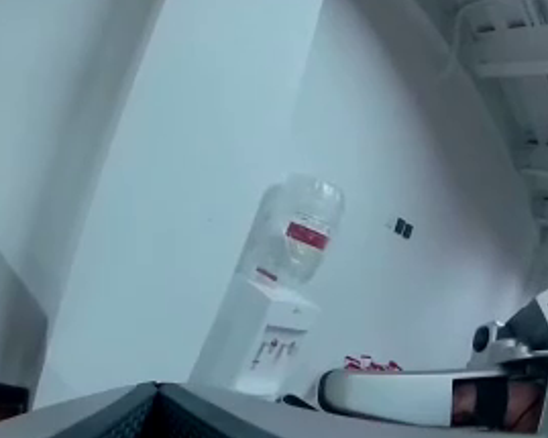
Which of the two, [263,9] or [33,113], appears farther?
[263,9]

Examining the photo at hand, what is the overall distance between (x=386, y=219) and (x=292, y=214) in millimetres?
1013

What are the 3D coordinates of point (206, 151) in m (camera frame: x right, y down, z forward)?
(-0.199, -0.209, 0.922)

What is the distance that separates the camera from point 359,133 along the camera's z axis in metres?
1.763

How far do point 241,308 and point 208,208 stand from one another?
46.1 centimetres

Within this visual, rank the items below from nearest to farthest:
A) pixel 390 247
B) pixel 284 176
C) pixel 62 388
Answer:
1. pixel 62 388
2. pixel 284 176
3. pixel 390 247

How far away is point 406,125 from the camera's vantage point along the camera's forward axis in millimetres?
2029

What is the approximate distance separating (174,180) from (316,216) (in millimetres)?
631

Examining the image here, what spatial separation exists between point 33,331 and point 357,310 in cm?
189.0

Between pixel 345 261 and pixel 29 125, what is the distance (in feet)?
5.708

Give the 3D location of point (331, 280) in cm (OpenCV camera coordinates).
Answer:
(33.9, 35.2, 184.5)

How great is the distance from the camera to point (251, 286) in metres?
1.200

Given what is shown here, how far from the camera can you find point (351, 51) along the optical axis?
1.631 meters

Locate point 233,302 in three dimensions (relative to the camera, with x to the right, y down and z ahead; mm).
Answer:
(-154, 339, 1221)

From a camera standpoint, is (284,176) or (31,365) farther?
(284,176)

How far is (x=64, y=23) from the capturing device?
77.1 centimetres

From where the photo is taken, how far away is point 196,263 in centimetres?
97.2

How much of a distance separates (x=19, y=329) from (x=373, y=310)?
214.1 cm

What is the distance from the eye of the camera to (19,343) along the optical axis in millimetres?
844

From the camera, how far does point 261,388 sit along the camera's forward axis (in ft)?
4.108

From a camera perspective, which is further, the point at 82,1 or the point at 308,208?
the point at 308,208

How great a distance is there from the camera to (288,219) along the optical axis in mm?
1278

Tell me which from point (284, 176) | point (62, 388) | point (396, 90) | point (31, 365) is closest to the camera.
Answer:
point (62, 388)
